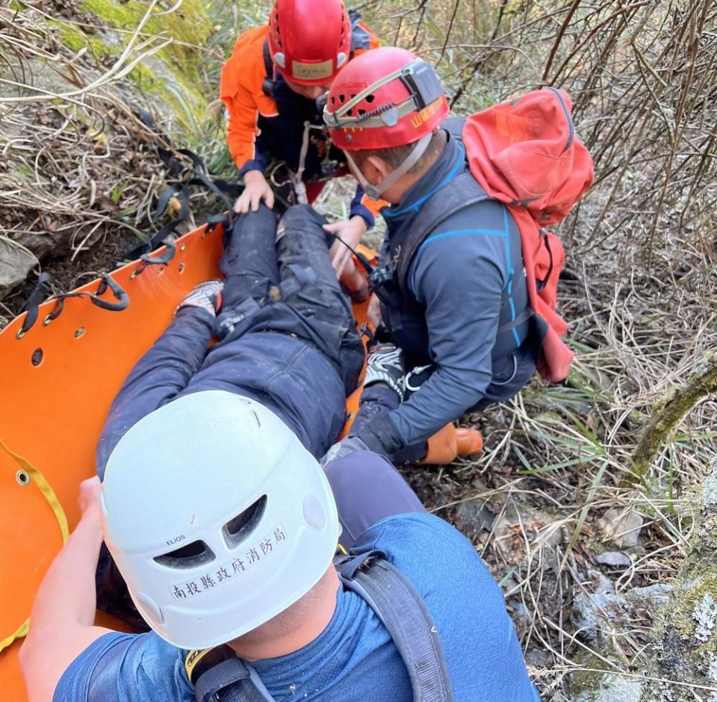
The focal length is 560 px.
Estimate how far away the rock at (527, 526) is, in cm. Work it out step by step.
Opposite edges: (495, 517), (559, 543)
Real span ~ 27.4 cm
Apparent span = sqrt((559 - 495)**2 + (543 - 517)**2) = 69 px
Depth = focal length * real span / apparent span = 560 * 27.4 / 69 = 222.4 cm
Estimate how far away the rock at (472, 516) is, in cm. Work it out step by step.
Opposite edges: (456, 515), (494, 515)
Real span ~ 16.0 cm
Apparent span = 494 - 456 = 38 px
Depth = focal length * real span / apparent span = 560 * 16.0 / 38 = 235.8 cm
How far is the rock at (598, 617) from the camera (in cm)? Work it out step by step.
Opposite edges: (572, 612), (626, 612)
Real span ~ 18.2 cm
Apparent span = 626 - 572 = 54 px
Depth = focal length * real span / apparent span = 560 * 18.2 / 54 = 188.7 cm
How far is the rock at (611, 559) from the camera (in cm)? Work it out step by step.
Opposite edges: (595, 559), (631, 559)
Real span ~ 13.2 cm
Apparent span = 631 - 595 = 36 px
Depth = focal length * real span / apparent span = 560 * 13.2 / 36 = 205.3 cm
